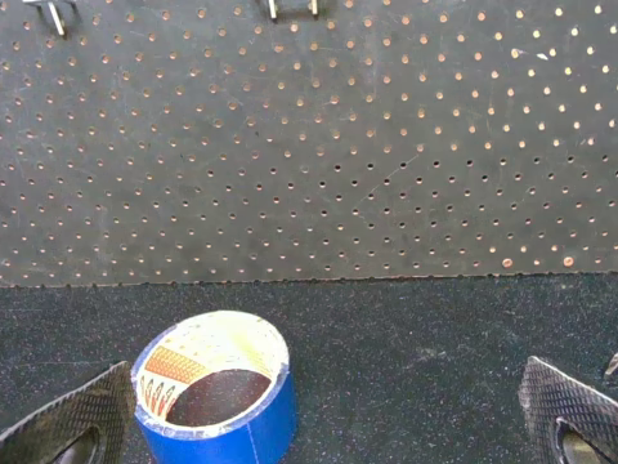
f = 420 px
(1) In this picture, how far from the camera is pixel 607,231, in inches?
Solution: 12.9 inches
(2) In this picture, how far from the camera is pixel 316,178, in inches?
Solution: 13.3 inches
(3) In this picture, how far from the camera is pixel 272,163, in inches?
Solution: 13.2 inches
(4) In this picture, how far from the camera is pixel 296,169, in inches?
Solution: 13.2 inches
(5) In this picture, how far from the camera is pixel 442,397, in inches?
Solution: 10.2 inches
(6) In this picture, how far from the camera is pixel 384,340, in inches?
Solution: 12.1 inches
(7) Distance from camera to pixel 44,222: does it exceed 8 inches? (Y/N)
Solution: Y
